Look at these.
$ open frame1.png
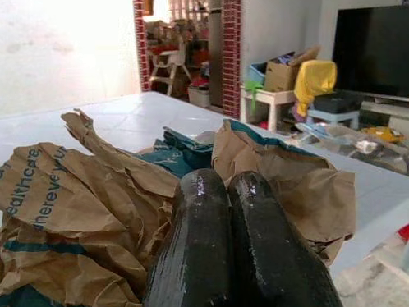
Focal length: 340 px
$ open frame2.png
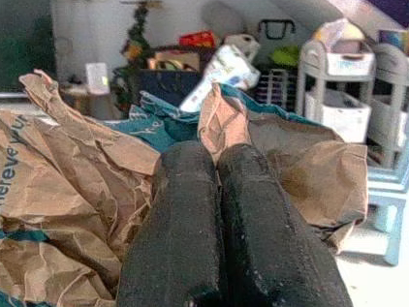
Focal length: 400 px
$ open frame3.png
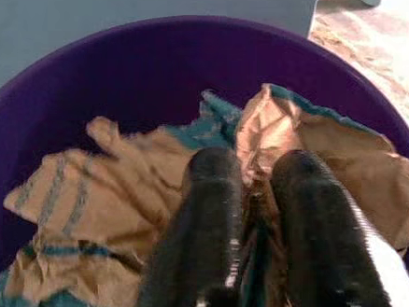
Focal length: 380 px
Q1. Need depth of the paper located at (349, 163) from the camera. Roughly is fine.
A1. around 12 cm

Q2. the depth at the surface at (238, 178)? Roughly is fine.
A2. around 8 cm

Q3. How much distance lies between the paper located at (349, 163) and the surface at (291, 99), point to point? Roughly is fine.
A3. around 3 cm

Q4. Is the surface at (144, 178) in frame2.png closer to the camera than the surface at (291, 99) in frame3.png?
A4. yes

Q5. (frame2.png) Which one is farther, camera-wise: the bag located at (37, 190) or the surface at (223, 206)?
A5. the bag located at (37, 190)

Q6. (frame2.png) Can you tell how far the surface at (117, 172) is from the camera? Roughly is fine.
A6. around 11 cm

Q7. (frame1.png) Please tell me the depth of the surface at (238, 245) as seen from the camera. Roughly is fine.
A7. around 7 cm

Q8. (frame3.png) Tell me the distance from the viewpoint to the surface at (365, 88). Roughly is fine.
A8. around 25 cm

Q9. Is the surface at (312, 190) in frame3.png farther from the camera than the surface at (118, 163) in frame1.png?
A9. no

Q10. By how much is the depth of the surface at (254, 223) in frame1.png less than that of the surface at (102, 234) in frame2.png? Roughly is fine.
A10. 4 cm

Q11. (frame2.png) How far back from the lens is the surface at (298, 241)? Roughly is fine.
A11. around 6 cm

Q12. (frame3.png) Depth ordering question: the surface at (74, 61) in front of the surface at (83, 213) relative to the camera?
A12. no

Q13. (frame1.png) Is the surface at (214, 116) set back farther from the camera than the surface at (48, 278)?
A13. yes

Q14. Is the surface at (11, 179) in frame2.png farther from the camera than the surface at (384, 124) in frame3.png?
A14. no

